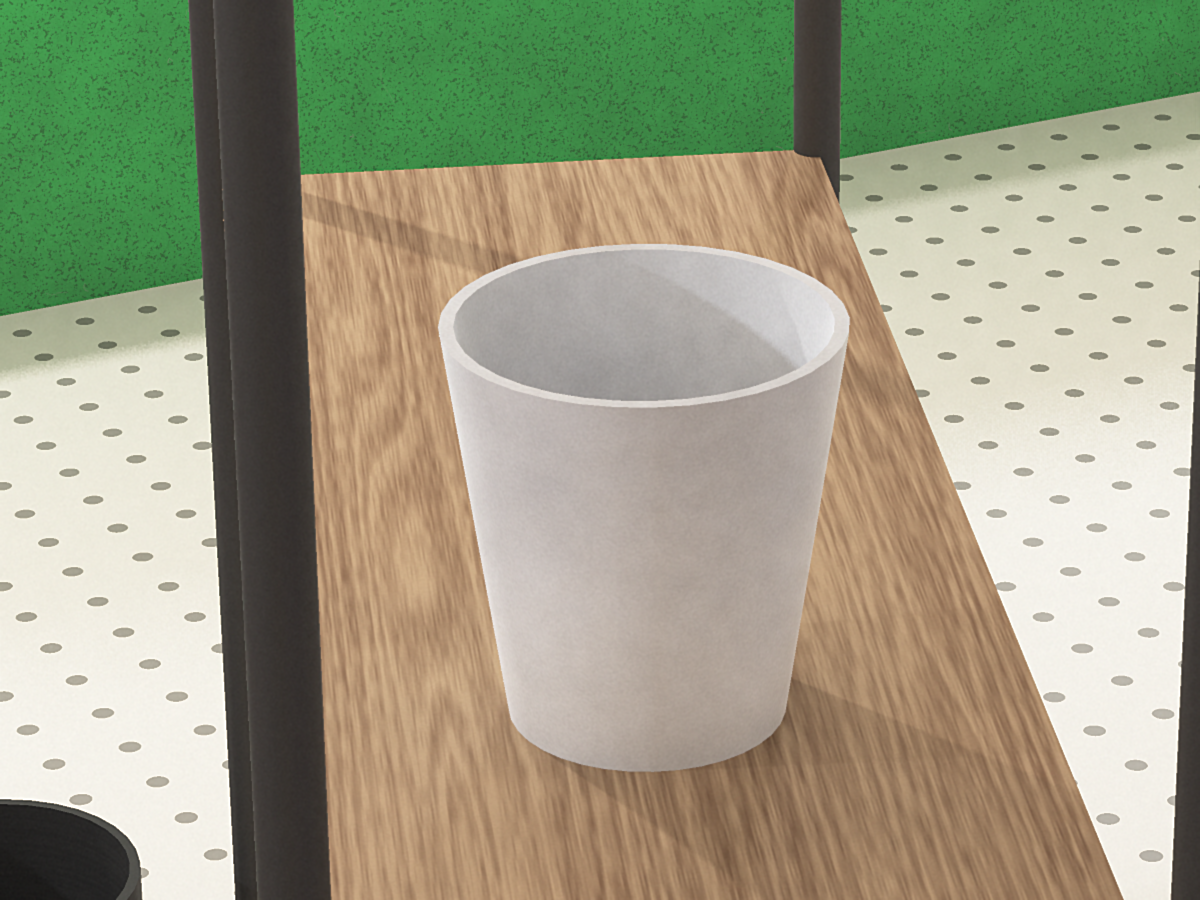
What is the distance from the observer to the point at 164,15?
185.9cm

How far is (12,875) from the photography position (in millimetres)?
1353

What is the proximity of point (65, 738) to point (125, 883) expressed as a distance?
23.5cm

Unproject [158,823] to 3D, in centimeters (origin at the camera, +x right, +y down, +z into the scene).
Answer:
(-14.2, 12.0, 150.2)

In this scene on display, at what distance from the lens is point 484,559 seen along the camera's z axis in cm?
94.3

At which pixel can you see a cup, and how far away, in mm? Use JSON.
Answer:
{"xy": [645, 499], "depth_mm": 906}

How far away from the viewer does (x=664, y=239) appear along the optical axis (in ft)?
3.933

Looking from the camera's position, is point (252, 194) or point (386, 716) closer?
point (252, 194)

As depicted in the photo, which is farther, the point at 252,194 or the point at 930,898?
the point at 930,898

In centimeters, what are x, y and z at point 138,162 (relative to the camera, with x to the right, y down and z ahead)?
(-18.6, -11.6, 187.9)

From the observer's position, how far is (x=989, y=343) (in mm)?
1842

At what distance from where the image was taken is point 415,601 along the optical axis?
101.3cm

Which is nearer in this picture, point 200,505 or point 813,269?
point 813,269

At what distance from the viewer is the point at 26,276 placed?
187.7 cm

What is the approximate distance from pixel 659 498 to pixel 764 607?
1.58 inches

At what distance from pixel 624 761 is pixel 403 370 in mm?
208

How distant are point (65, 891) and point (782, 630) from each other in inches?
18.14

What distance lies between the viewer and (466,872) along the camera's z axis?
0.907m
